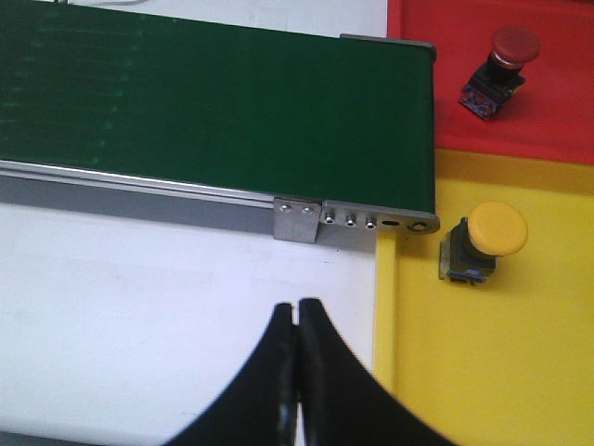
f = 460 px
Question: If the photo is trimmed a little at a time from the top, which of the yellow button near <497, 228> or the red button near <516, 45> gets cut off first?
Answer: The red button.

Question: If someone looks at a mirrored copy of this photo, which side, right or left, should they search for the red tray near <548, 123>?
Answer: Left.

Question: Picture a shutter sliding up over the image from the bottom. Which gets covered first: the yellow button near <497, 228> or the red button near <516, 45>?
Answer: The yellow button.

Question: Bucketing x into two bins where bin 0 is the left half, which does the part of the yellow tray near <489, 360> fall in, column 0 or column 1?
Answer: Column 1.

